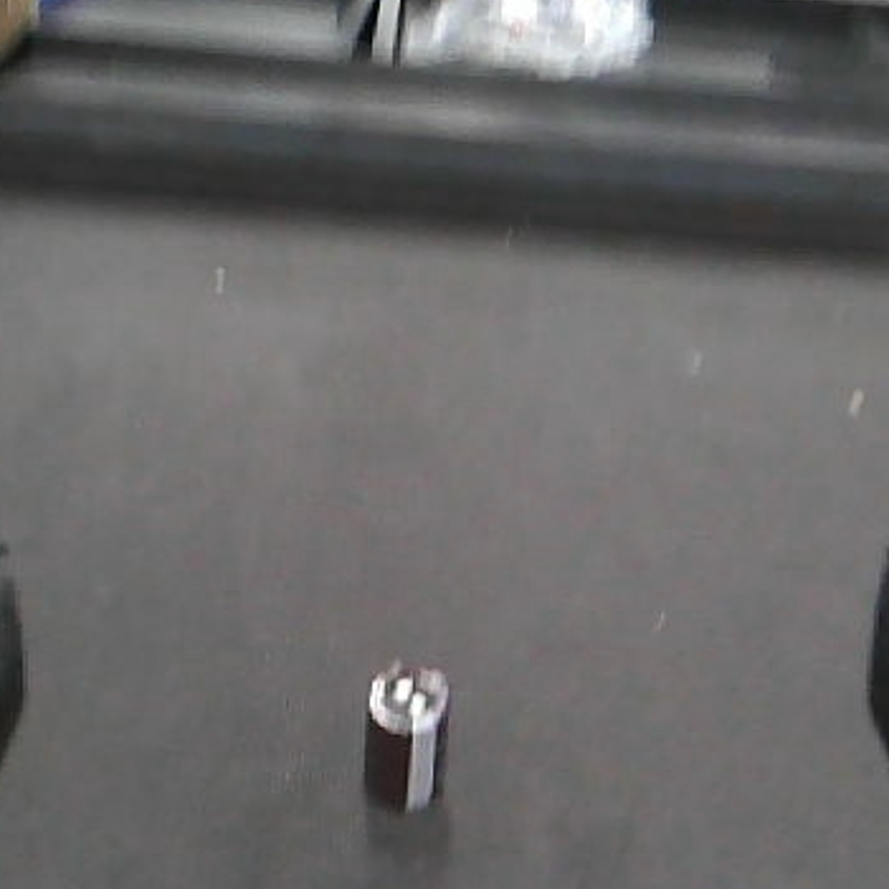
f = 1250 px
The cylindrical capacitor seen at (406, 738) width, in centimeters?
2.7
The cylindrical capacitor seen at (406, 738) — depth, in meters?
0.443
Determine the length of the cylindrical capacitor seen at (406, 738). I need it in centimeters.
4.9
